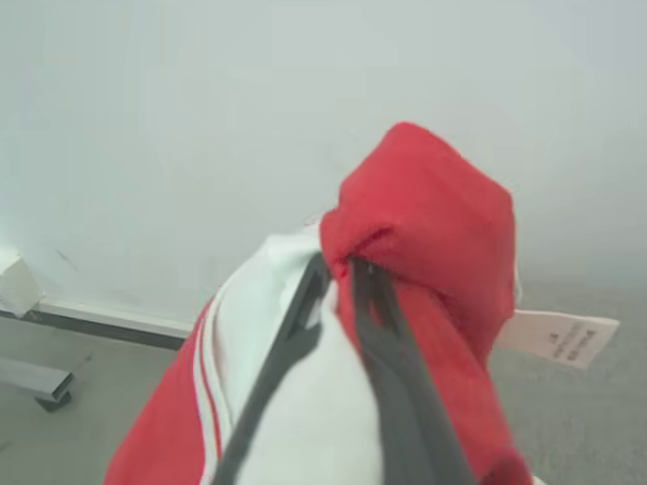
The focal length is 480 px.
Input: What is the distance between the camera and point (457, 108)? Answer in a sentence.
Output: The depth of point (457, 108) is 0.407 m.
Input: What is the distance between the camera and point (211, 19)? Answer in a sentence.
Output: The depth of point (211, 19) is 0.439 m.
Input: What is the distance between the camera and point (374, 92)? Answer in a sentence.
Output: The depth of point (374, 92) is 0.425 m.
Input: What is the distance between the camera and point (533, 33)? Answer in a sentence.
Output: The depth of point (533, 33) is 0.358 m.
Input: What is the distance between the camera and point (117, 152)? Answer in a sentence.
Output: The depth of point (117, 152) is 0.563 m.
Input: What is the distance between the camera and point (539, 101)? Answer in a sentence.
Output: The depth of point (539, 101) is 0.382 m.
